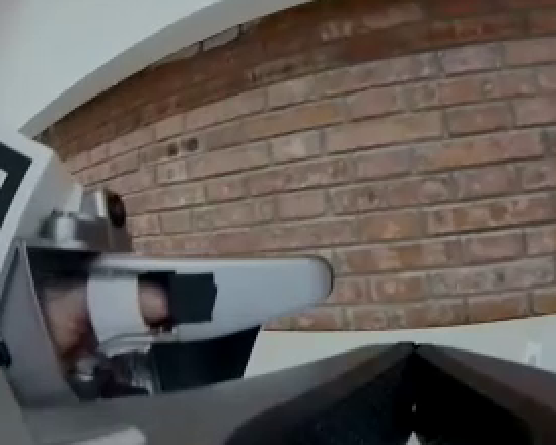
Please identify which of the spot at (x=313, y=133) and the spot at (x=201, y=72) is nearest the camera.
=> spot at (x=313, y=133)
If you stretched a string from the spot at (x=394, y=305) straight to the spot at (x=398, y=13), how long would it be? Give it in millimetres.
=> 550
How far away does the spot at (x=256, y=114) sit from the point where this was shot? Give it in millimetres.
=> 644
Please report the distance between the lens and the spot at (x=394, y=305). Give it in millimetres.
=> 528
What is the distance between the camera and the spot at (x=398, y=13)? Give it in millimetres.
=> 465
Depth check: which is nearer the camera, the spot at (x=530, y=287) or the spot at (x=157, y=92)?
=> spot at (x=530, y=287)
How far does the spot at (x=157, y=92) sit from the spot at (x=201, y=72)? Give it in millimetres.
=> 160
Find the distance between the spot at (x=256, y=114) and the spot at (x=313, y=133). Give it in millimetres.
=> 140
